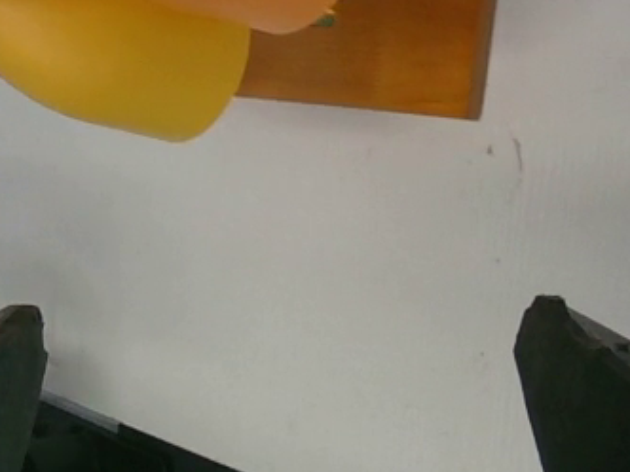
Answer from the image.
quick q: the surface at [118, 18] under 0.13 meters from the cam?
a: No b: Yes

a

How far are the surface at [245, 325] and the surface at [118, 18] from each other?
a: 0.315 meters b: 1.025 meters c: 0.568 meters

a

distance from camera to the surface at [602, 215]?
a: 0.259 meters b: 0.418 meters

b

How much extra distance from the camera does the surface at [494, 311] have compared with the surface at [112, 90]?
a: 0.152 meters b: 0.089 meters c: 0.448 meters d: 0.261 meters

a

Tell me how far it is between the surface at [568, 82] and the surface at [621, 251].
a: 0.009 meters b: 0.042 meters c: 0.019 meters d: 0.091 meters

d

What distance separates the surface at [245, 325] from the camera?
a: 0.215 meters b: 0.567 meters c: 0.349 meters d: 0.132 meters

b

How far into the scene is the surface at [621, 251], counting from the camera?
a: 0.413 meters b: 2.749 meters c: 0.777 meters d: 1.461 meters

a

